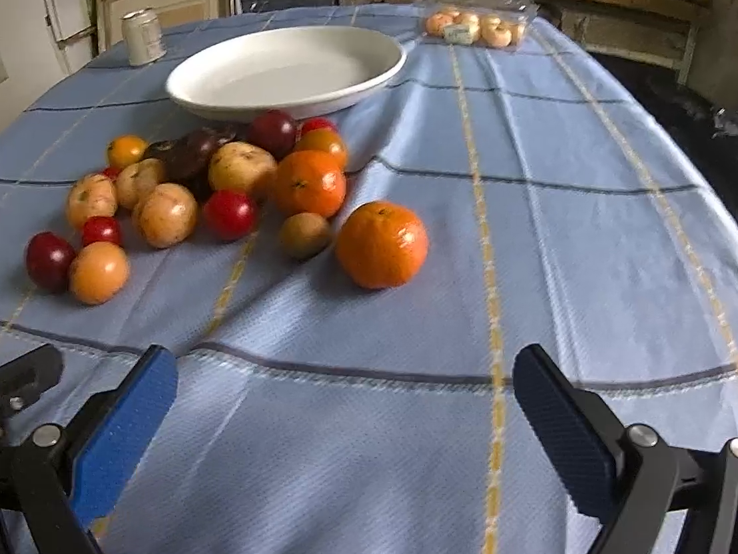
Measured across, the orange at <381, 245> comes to 0.046m.
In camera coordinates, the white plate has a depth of 0.462m.
